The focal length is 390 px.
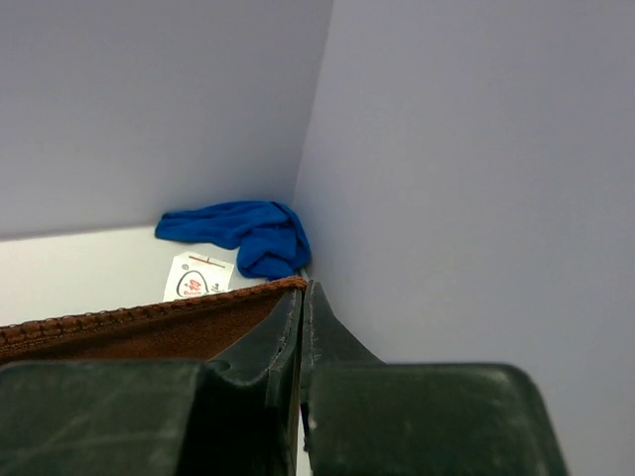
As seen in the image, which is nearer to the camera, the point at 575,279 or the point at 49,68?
the point at 575,279

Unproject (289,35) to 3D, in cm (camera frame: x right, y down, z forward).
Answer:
(-4.7, -31.9, 60.3)

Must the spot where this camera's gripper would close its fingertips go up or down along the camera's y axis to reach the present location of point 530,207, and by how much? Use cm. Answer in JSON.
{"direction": "up", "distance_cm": 4.9}

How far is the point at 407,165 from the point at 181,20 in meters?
0.366

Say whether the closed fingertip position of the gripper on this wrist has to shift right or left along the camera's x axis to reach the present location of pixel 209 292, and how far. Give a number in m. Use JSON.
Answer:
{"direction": "left", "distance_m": 0.181}

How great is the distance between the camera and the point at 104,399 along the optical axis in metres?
0.032

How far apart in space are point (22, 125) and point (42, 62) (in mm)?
99

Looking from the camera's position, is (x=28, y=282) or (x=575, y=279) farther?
(x=28, y=282)

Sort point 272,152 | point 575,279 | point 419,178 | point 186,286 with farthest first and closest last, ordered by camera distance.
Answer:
point 272,152
point 186,286
point 419,178
point 575,279

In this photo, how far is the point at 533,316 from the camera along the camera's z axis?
0.356 meters

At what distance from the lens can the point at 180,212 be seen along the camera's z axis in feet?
2.488

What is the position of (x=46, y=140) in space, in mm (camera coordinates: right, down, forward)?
(-403, -148, 571)

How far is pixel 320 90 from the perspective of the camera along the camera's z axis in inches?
26.34

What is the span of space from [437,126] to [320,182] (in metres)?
0.303

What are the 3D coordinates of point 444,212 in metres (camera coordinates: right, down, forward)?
(0.140, -0.032, 0.438)

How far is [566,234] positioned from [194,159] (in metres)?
0.582

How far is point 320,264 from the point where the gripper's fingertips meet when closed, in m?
0.588

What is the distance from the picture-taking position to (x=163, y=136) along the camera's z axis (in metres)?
0.640

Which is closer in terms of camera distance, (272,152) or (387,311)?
(387,311)

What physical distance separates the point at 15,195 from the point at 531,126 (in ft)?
2.353

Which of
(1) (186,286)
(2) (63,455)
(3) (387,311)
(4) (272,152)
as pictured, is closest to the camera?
(2) (63,455)

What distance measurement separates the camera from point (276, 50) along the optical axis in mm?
612

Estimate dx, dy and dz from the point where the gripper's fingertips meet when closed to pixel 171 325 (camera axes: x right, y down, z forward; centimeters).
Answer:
(-5.2, 1.4, 0.2)

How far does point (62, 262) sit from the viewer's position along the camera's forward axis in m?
0.645

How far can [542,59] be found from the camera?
1.063ft

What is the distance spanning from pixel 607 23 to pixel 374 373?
0.367 m

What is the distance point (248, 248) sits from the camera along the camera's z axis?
711mm
